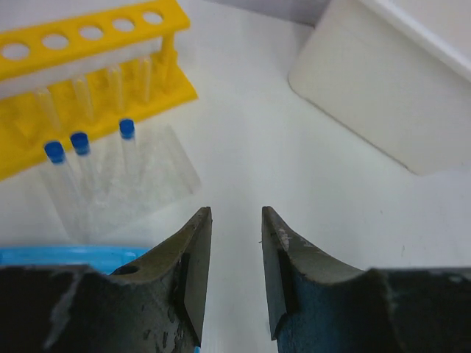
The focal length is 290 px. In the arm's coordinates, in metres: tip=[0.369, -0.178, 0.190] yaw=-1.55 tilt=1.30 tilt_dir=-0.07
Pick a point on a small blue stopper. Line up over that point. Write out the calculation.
Small blue stopper: pixel (126, 124)
Going straight down, the gripper lands at: (183, 257)
Gap right in the image ≈ -0.069 m
Gap up in the image ≈ 0.100 m
Image right, in the arm's axes = (cos(yaw), sin(yaw)) = (cos(-1.55), sin(-1.55)) = (0.021, -1.000)
Image up, in the arm's axes = (-sin(yaw), cos(yaw)) = (1.000, 0.021)
Move = gap right × image right + gap up × image up = -0.069 × (0.021, -1.000) + 0.100 × (1.000, 0.021) = (0.099, 0.071) m
Target = tip + move = (0.369, -0.178) + (0.099, 0.071) = (0.468, -0.107) m
Length of the move = √(0.099² + 0.071²) = 0.122 m
Lined up already (within 0.02 m)? 0.122 ≥ 0.02, so no
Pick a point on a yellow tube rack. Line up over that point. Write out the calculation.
Yellow tube rack: pixel (146, 84)
Going straight down, the gripper lands at: (183, 257)
Gap right in the image ≈ -0.061 m
Gap up in the image ≈ 0.168 m
Image right, in the arm's axes = (cos(yaw), sin(yaw)) = (cos(-1.55), sin(-1.55)) = (0.021, -1.000)
Image up, in the arm's axes = (-sin(yaw), cos(yaw)) = (1.000, 0.021)
Move = gap right × image right + gap up × image up = -0.061 × (0.021, -1.000) + 0.168 × (1.000, 0.021) = (0.167, 0.065) m
Target = tip + move = (0.369, -0.178) + (0.167, 0.065) = (0.536, -0.113) m
Length of the move = √(0.167² + 0.065²) = 0.179 m
Lined up already (within 0.02 m)? 0.179 ≥ 0.02, so no
